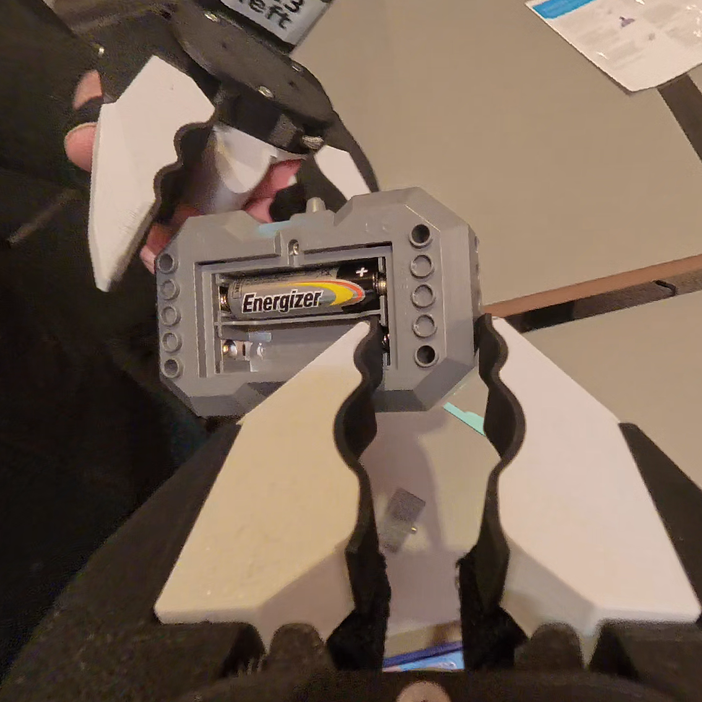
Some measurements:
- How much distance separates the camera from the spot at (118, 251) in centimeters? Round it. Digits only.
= 15
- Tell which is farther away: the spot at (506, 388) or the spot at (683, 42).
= spot at (683, 42)
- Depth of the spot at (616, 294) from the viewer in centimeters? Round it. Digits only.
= 59
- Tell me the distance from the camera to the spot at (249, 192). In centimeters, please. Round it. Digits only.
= 24
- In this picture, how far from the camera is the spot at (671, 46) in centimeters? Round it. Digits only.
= 65
